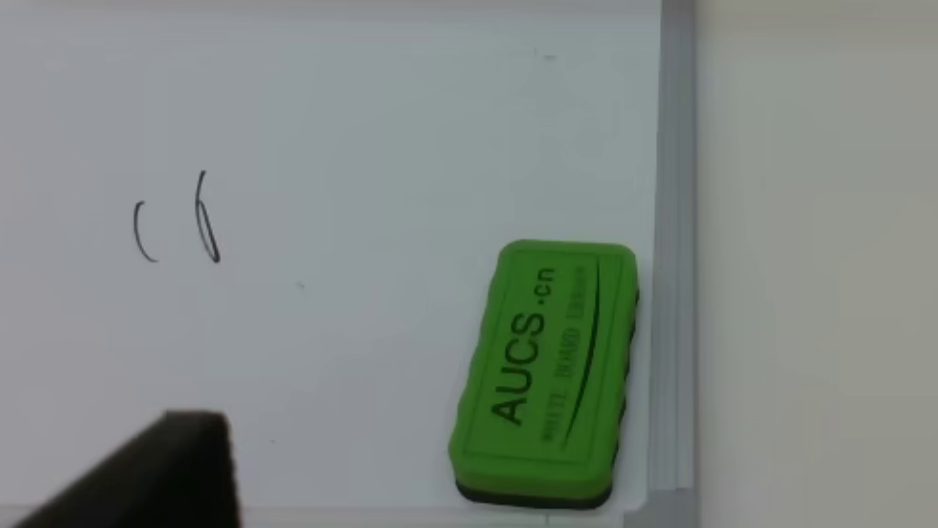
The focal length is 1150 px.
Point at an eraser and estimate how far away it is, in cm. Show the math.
Location: (548, 366)
Endpoints: (472, 362), (624, 382)
Apparent size = √((624 - 472)² + (382 - 362)²) = 153 px
Actual size ≈ 5.7 cm
Distance = focal length × actual size / apparent size = 1150 × 5.7 / 153 = 42.8 cm
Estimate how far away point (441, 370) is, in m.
0.458
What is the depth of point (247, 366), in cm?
47.0
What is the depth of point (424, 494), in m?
0.419
